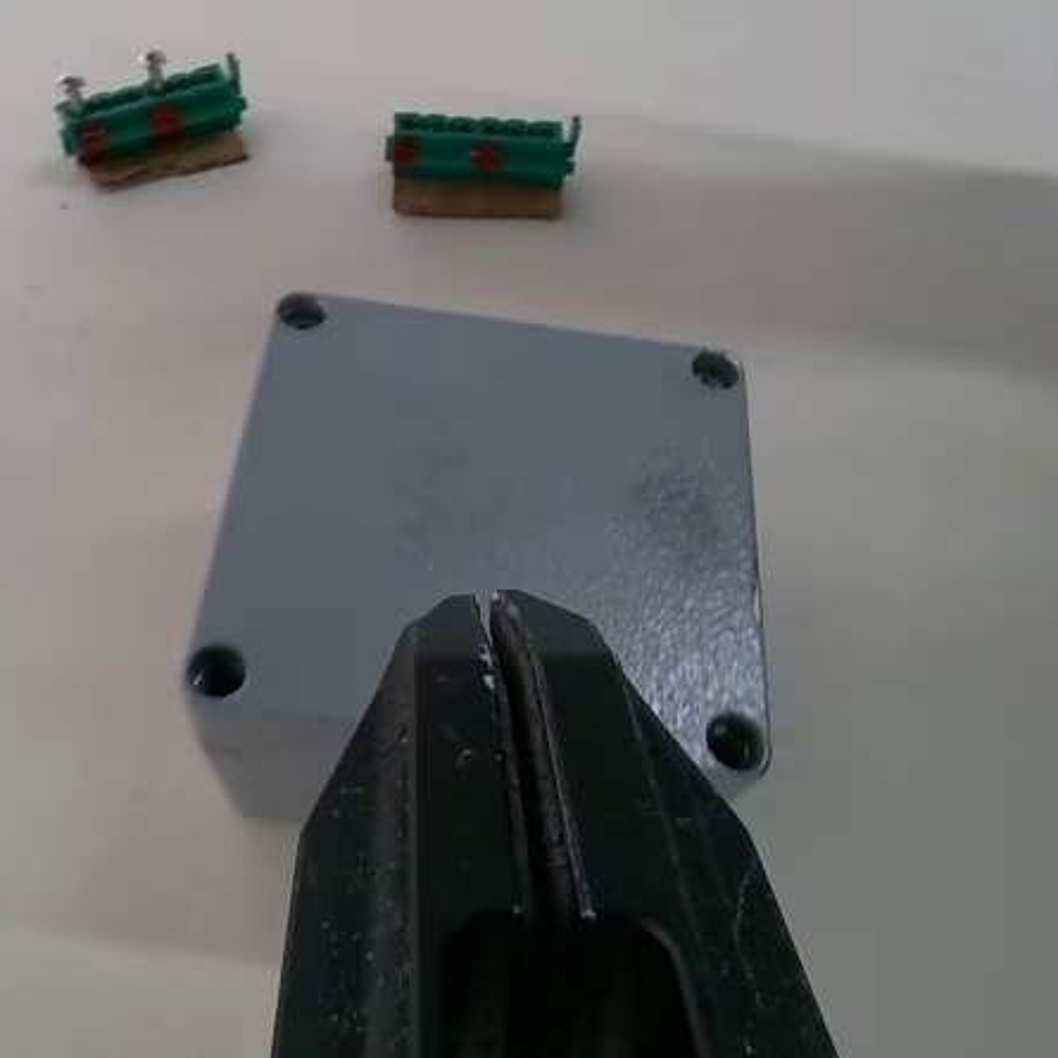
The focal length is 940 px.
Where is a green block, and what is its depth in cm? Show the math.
Location: (486, 148)
Opposite edges: (386, 146), (573, 152)
Size in the image = √((573 − 386)² + (152 − 146)²) = 187 px
Physical size ≈ 4.8 cm
Distance from the camera = focal length × physical size / size in the image = 940 × 4.8 / 187 = 24.1 cm
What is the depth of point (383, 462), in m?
0.135
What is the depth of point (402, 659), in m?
0.078
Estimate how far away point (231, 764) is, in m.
0.135
